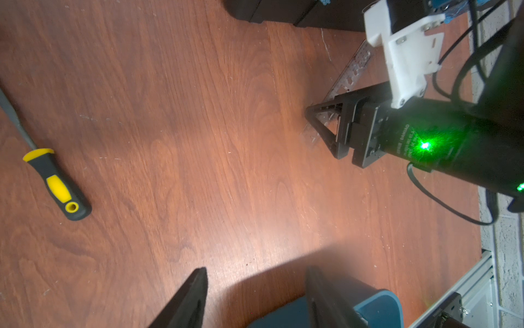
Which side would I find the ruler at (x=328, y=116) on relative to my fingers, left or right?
right
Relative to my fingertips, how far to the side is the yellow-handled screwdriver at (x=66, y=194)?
16.2 cm to the left
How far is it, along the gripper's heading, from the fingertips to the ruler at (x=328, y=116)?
19.5 cm
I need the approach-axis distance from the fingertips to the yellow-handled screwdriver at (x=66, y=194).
6.5 cm
